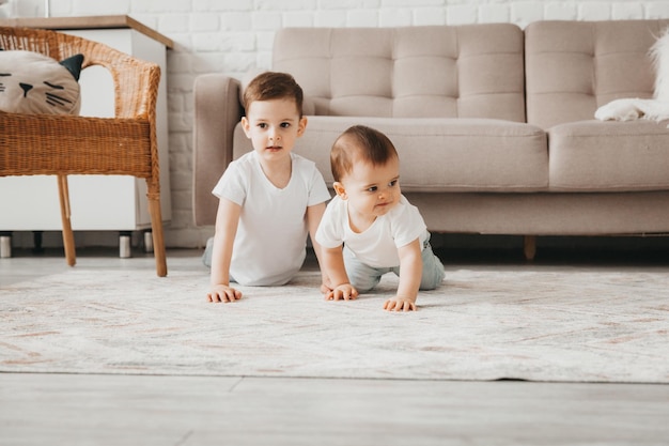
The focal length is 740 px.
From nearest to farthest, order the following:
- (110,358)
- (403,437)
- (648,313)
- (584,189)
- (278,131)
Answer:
(403,437) < (110,358) < (648,313) < (278,131) < (584,189)

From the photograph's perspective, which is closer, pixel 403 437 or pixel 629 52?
pixel 403 437

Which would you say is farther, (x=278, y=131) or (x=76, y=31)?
(x=76, y=31)

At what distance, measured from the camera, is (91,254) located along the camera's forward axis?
2.93 metres

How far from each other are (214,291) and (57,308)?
0.34m

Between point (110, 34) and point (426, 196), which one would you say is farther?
point (110, 34)

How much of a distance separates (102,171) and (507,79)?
5.10 feet

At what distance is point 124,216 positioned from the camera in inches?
110

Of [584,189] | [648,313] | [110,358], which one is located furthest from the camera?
[584,189]

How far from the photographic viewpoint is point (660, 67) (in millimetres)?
2654

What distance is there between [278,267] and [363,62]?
120 centimetres

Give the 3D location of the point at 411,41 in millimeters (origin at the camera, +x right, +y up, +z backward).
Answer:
(301, 706, -2875)

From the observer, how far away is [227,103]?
2.25 m

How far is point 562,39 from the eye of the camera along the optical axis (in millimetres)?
2824

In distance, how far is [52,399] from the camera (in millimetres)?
911

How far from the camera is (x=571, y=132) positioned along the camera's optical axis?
2.20m

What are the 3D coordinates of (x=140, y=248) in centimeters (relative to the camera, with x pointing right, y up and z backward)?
(-82, -11, -311)

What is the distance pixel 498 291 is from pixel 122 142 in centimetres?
112

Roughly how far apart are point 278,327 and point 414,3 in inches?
84.7

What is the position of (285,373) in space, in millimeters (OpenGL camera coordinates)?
(-67, -206, -1014)

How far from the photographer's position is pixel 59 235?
3.20m

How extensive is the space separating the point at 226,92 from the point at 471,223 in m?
0.85

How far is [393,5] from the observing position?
3141mm
